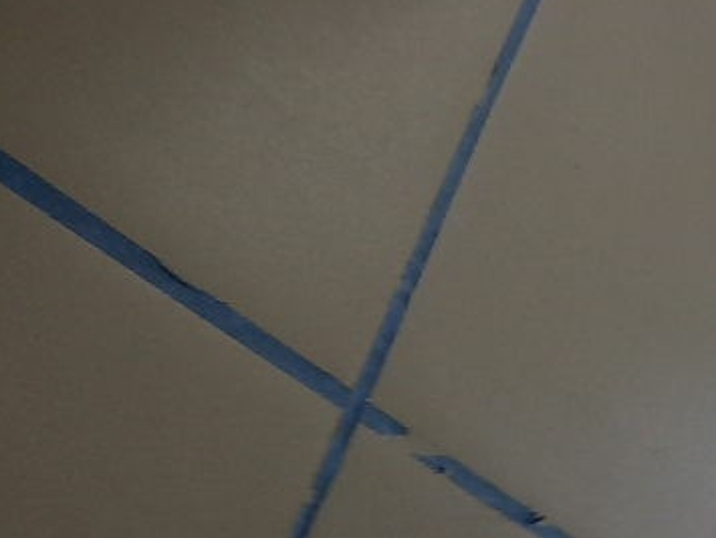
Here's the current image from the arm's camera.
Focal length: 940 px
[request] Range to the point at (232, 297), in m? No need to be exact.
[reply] 0.39
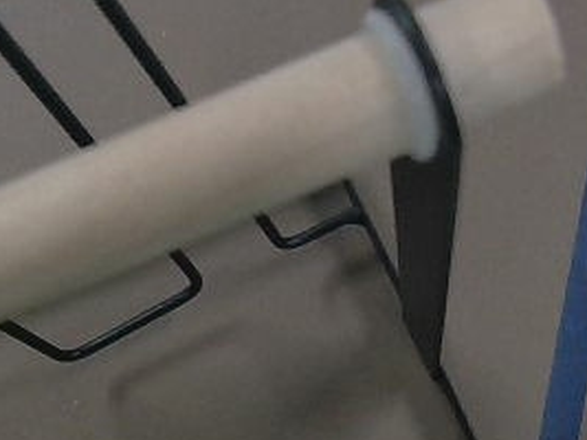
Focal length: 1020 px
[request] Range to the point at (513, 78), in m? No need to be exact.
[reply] 0.11
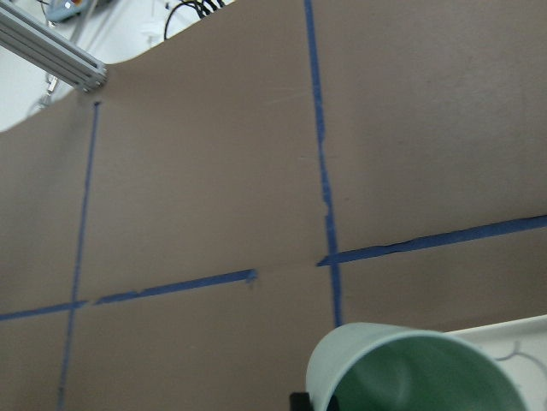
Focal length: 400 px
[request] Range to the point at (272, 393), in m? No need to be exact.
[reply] 0.37
